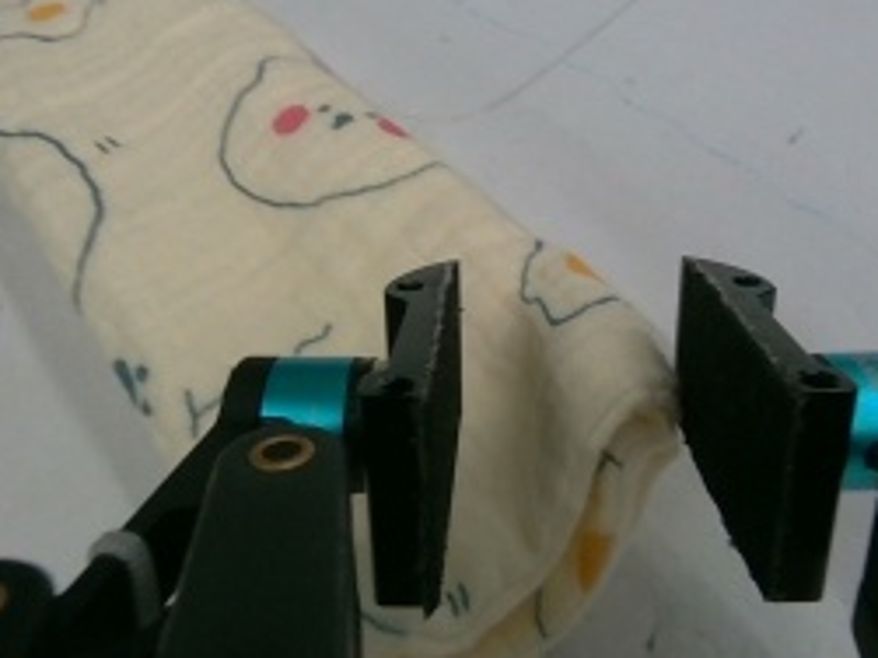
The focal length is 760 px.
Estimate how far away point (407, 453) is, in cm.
6.8
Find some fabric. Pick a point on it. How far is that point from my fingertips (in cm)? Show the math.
Where the fingertips would meet: at (552, 341), depth ≈ 11.2 cm
Fabric: at (232, 201), depth ≈ 13.6 cm
Forward = object depth − fingertip depth = 13.6 − 11.2 = 2.4 cm
Right of the fingertips ≈ -5.5 cm
Down from the fingertips ≈ -2.4 cm
Total distance = √(forward² + right² + down²) = √(2.4² + (-5.5)² + (-2.4)²) = 6.5 cm
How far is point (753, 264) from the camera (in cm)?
14.0
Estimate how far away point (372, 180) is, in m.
0.128
